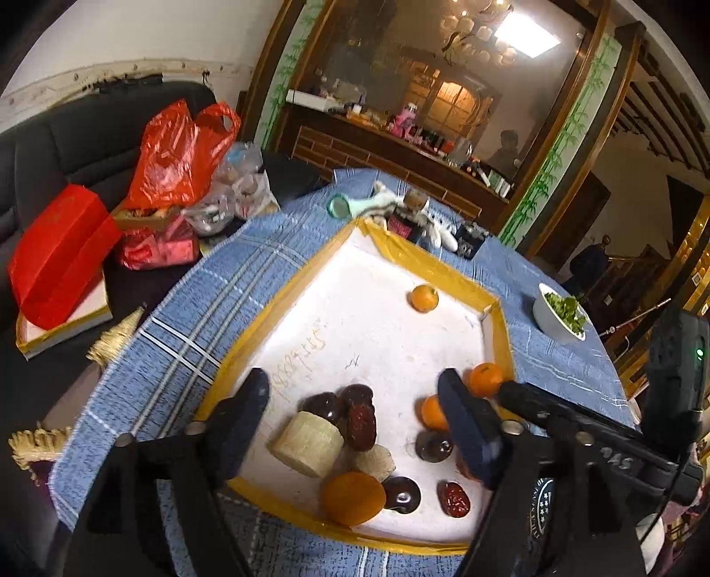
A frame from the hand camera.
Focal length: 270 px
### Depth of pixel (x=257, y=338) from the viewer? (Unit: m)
0.178 m

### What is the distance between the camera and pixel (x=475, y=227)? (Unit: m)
0.506 m

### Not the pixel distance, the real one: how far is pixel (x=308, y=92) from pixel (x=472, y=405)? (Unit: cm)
147.4 cm

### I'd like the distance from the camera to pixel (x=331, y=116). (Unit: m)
1.049 m

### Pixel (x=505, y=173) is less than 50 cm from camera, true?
No

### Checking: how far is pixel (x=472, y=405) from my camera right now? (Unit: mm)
83 mm

